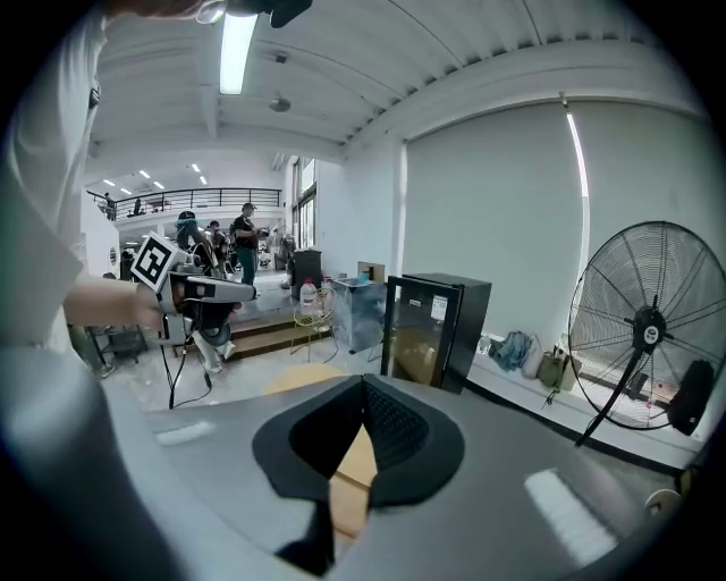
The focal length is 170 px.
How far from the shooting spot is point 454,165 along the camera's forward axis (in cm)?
132.1

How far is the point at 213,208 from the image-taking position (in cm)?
443.6

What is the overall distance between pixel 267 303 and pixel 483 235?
3229mm

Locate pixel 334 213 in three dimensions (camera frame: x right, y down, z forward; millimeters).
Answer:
(-488, -1415, 3001)

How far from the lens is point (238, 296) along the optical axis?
0.767 ft

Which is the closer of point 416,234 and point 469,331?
point 469,331

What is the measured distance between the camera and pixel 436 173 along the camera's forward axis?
149.7 centimetres

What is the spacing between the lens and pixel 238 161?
4.27m

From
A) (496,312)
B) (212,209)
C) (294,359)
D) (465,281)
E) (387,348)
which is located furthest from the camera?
(212,209)

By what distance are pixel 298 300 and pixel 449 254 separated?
2502mm

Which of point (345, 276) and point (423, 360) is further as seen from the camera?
point (345, 276)

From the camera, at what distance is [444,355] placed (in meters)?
0.71

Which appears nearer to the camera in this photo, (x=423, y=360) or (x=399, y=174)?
(x=423, y=360)

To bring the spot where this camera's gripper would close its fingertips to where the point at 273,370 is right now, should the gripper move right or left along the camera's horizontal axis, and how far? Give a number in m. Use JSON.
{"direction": "left", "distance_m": 0.892}

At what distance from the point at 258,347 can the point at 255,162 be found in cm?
633.3

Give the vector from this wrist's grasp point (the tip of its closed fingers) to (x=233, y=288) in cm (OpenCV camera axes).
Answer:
(-18.8, -5.5, 12.0)

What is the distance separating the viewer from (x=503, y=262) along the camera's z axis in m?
1.17

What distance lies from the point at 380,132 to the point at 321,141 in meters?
1.01

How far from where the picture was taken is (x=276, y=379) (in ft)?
2.96

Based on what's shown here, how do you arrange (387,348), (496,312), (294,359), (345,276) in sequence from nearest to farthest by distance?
(387,348), (496,312), (294,359), (345,276)

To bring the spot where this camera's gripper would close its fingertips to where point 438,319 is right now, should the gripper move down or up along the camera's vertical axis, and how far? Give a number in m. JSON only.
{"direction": "down", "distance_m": 0.077}

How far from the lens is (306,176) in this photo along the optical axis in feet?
14.39

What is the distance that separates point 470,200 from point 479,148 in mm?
510

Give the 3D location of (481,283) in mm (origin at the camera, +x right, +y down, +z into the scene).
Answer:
(619, -36, 769)

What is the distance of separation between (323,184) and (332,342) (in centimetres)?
306.3

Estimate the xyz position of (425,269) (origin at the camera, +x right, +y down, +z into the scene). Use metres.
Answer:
(0.726, -0.229, 1.820)

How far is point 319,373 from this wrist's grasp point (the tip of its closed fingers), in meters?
1.03
